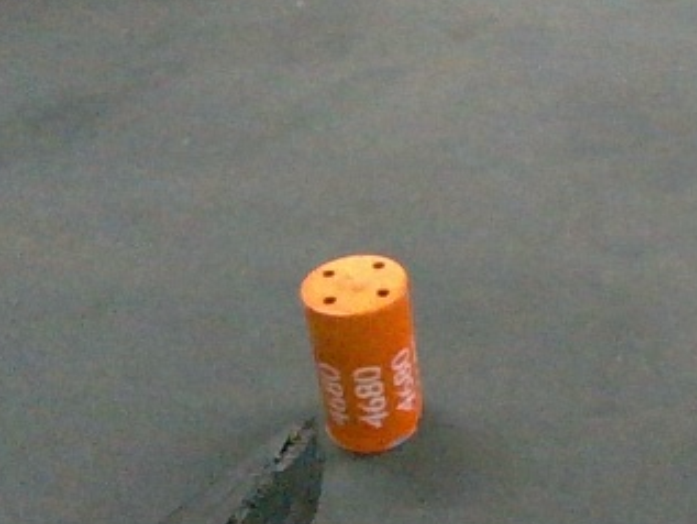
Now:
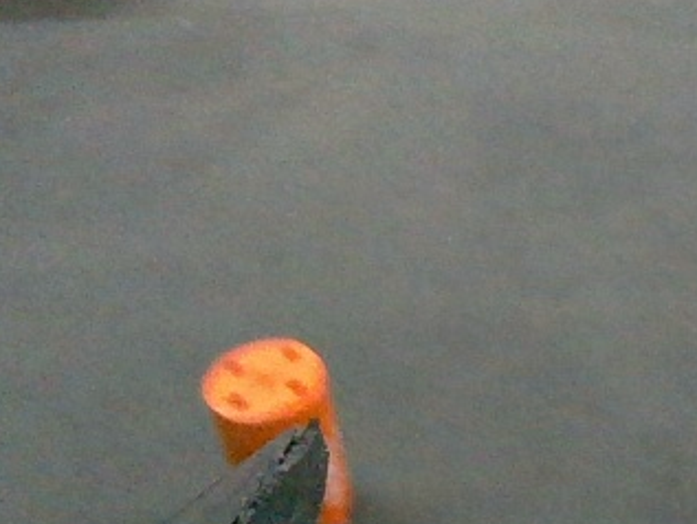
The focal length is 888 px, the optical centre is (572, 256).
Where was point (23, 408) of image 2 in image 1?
[135, 313]
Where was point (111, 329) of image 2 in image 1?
[216, 255]
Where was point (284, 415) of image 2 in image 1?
[373, 312]
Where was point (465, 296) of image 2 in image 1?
[541, 251]
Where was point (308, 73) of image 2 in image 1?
[410, 53]
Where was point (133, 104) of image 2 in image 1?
[247, 70]
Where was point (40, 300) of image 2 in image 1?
[155, 227]
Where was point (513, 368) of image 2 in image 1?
[582, 317]
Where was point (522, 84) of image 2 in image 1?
[611, 73]
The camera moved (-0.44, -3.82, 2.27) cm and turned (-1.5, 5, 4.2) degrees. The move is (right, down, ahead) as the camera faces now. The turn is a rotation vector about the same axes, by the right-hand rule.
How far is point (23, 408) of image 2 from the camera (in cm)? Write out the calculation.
Same point in image 1: (135, 313)
Lens distortion: small
Corrected for the turn = (135, 313) rotated by (1.5, -5, -4.2) degrees = (40, 328)
Shift in y = 328 − 408 = -80 px
Pixels from centre = 328 − 256 = 72 px
Depth = (focal length × move down − pixels from centre × move ahead) / shift = (888 × (-3.82) − 72 × 2.27) / (-80) = (-3392.16 − 163.44) / (-80) = -3555.6 / (-80) = 44.4 cm
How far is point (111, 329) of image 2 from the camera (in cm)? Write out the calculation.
Same point in image 1: (216, 255)
Lens distortion: small
Corrected for the turn = (216, 255) rotated by (1.5, -5, -4.2) degrees = (123, 261)
Shift in y = 261 − 329 = -68 px
Pixels from centre = 261 − 256 = 5 px
Depth = (focal length × move down − pixels from centre × move ahead) / shift = (888 × (-3.82) − 5 × 2.27) / (-68) = (-3392.16 − 11.35) / (-68) = -3403.51 / (-68) = 50.1 cm
